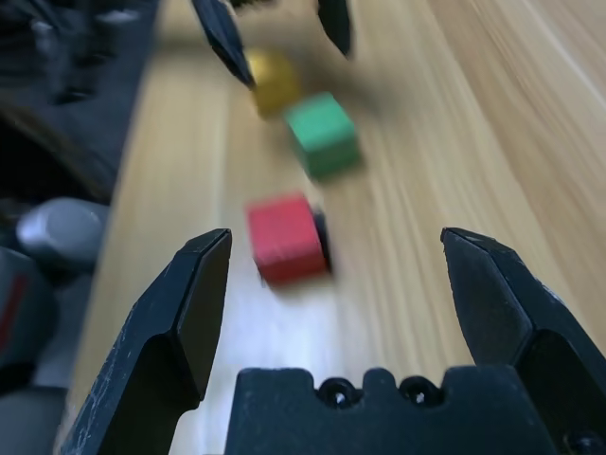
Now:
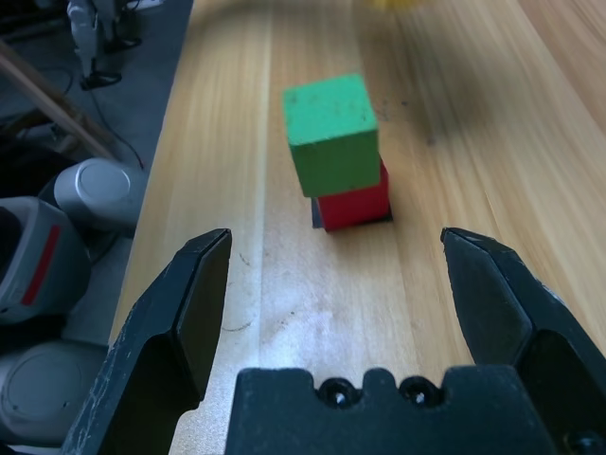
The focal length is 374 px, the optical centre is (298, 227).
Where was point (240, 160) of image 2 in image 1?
[192, 214]
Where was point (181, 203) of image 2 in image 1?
[137, 259]
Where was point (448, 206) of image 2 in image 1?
[381, 255]
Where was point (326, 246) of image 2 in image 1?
[270, 299]
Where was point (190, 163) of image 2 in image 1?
[145, 217]
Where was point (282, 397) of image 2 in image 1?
on the gripper
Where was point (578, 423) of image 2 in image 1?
on the gripper
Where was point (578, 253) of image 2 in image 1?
hidden
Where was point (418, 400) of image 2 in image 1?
on the gripper
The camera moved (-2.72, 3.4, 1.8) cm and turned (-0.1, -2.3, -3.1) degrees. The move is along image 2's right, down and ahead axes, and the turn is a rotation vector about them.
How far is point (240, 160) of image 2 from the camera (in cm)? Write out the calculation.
In image 1: (192, 214)
Lens distortion: small
Corrected for the turn = (192, 214) rotated by (0.1, 2.3, 3.1) degrees = (209, 208)
Disparity in y = 208 − 160 = 48 px
Pixels from centre = 208 − 227 = -19 px
Depth = (focal length × move down − pixels from centre × move ahead) ÷ disparity = (374 × 3.4 − (-19) × 1.8) ÷ 48 = (1271.6 − (-34.2)) ÷ 48 = 1305.8 ÷ 48 = 27.2 cm
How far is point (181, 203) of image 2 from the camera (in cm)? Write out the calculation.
In image 1: (137, 259)
Lens distortion: small
Corrected for the turn = (137, 259) rotated by (0.1, 2.3, 3.1) degrees = (153, 250)
Disparity in y = 250 − 203 = 47 px
Pixels from centre = 250 − 227 = 23 px
Depth = (focal length × move down − pixels from centre × move ahead) ÷ disparity = (374 × 3.4 − 23 × 1.8) ÷ 47 = (1271.6 − 41.4) ÷ 47 = 1230.2 ÷ 47 = 26.2 cm
